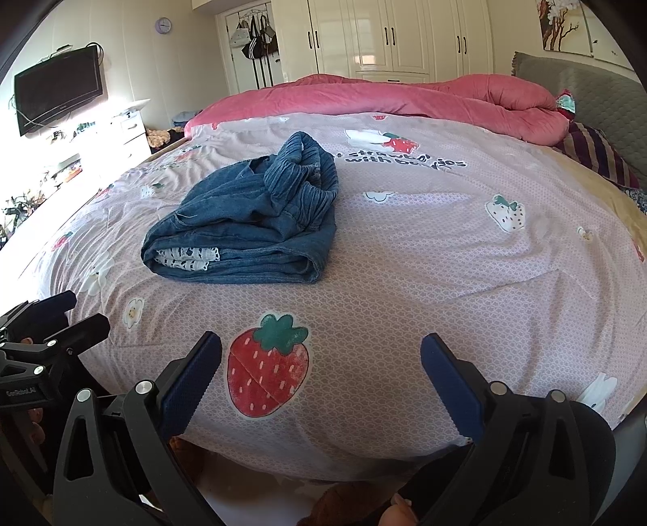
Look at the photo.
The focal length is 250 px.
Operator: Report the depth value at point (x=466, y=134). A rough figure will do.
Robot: Approximately 45 centimetres.
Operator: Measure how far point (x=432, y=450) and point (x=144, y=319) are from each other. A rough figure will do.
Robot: Looks like 24 centimetres.
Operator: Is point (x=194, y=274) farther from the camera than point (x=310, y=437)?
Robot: Yes
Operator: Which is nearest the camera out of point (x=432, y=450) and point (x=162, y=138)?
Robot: Closer: point (x=432, y=450)
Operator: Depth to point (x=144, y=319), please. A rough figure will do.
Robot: Maybe 18 centimetres.
